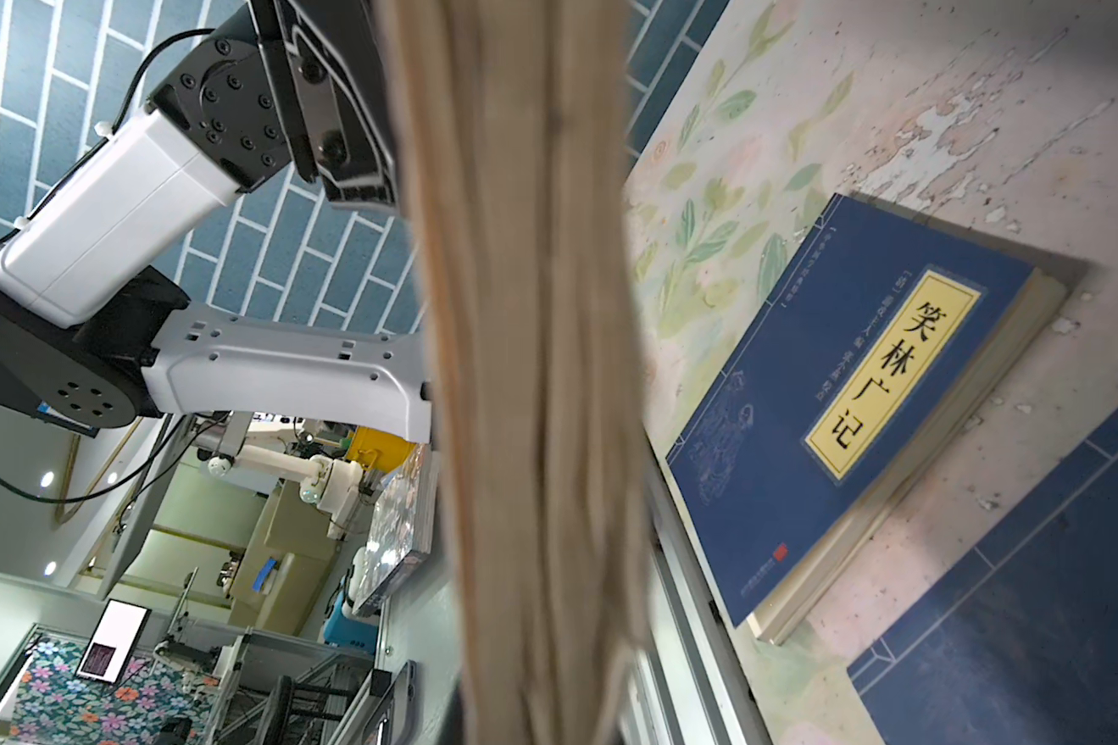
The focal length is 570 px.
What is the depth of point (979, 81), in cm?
28.2
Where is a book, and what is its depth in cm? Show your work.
Location: (900, 313)
Edge pixels: (701, 552), (958, 237)
Apparent size = √((958 - 701)² + (552 - 237)²) = 407 px
Real size ≈ 18.8 cm
Depth = focal length × real size / apparent size = 570 × 18.8 / 407 = 26.3 cm
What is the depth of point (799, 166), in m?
0.377
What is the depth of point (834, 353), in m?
0.283
